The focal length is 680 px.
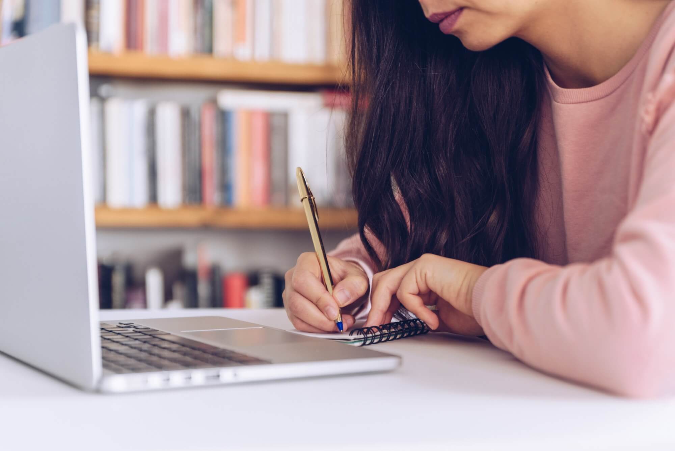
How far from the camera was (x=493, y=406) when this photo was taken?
1.46 ft

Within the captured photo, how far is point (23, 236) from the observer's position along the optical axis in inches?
20.5

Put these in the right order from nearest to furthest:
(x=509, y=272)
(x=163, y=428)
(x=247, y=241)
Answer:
(x=163, y=428)
(x=509, y=272)
(x=247, y=241)

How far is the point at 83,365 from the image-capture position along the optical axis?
0.47m

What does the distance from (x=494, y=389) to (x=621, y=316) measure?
0.10 meters

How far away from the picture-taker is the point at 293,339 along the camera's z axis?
0.65 meters

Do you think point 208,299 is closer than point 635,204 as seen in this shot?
No

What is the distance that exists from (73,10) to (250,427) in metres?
1.54

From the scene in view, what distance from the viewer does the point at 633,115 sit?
780 mm

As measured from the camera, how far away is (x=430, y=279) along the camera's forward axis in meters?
0.69

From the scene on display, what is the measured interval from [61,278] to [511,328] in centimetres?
35

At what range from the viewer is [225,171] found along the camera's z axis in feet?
5.82

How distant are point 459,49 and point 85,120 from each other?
0.71m

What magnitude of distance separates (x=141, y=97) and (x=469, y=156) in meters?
1.21

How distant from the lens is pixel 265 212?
178cm

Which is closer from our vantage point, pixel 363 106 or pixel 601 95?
pixel 601 95

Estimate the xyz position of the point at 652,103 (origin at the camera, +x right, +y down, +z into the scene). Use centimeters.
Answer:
(28, -11, 59)

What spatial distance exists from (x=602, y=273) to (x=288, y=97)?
1445mm

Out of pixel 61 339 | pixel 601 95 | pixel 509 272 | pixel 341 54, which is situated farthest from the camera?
pixel 341 54

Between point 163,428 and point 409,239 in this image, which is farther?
point 409,239

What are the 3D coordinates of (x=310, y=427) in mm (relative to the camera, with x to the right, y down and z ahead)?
(-16, 118, 396)

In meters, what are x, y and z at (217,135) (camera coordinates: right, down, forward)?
(-0.31, -0.23, 1.77)

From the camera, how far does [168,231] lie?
6.43 feet
